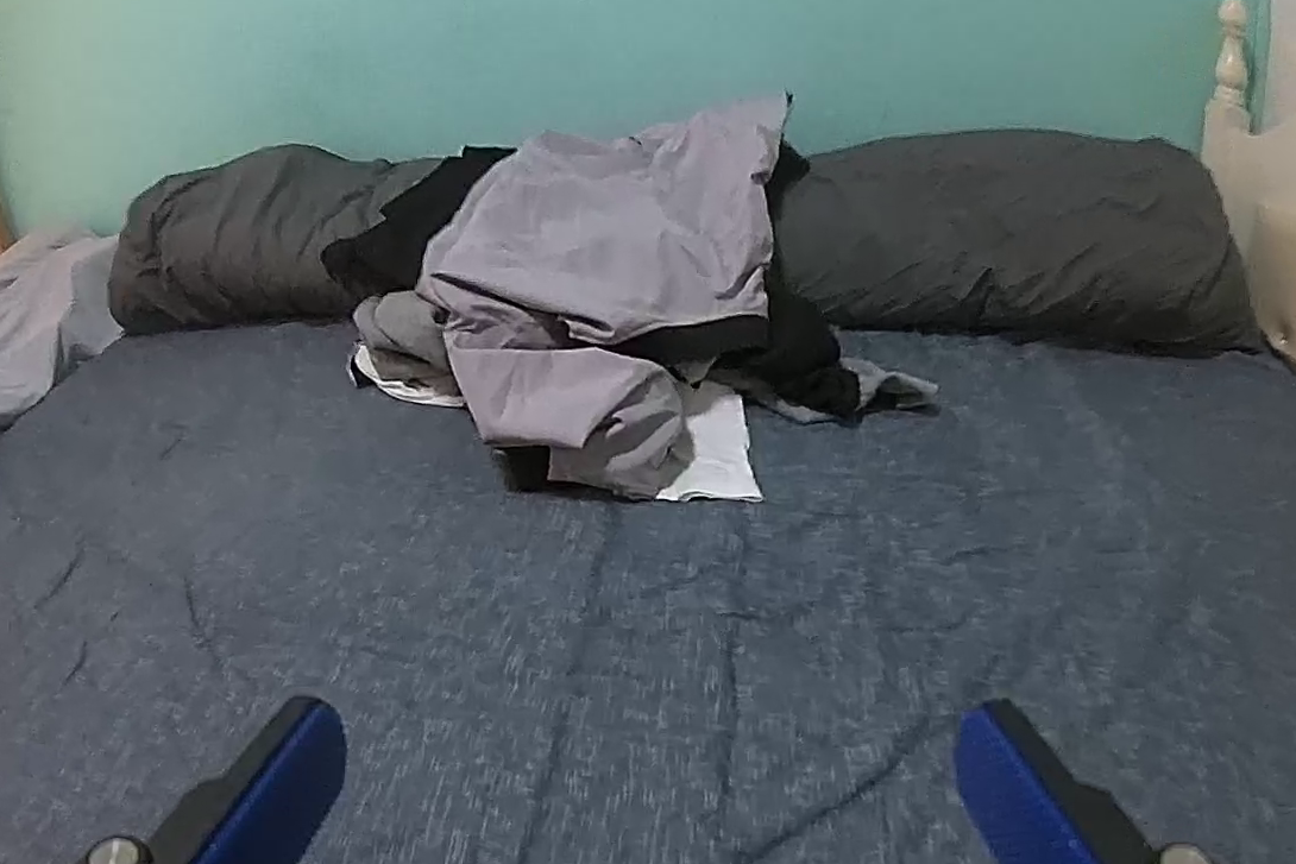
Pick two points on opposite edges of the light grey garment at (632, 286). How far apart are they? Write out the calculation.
Actual size ≈ 36.2 cm
Opposite edges: (423, 265), (766, 301)
Size in the image = √((766 - 423)² + (301 - 265)²) = 345 px
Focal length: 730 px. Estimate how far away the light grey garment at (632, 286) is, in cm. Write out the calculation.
Distance from the camera = focal length · actual size / size in the image = 730 · 36.2 / 345 = 76.6 cm
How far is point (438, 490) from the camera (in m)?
0.660
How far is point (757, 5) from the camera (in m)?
0.915
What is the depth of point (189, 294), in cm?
96.1
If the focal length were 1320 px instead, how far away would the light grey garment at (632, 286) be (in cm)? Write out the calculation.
Distance from the camera = focal length · actual size / size in the image = 1320 · 36.2 / 345 = 138.5 cm
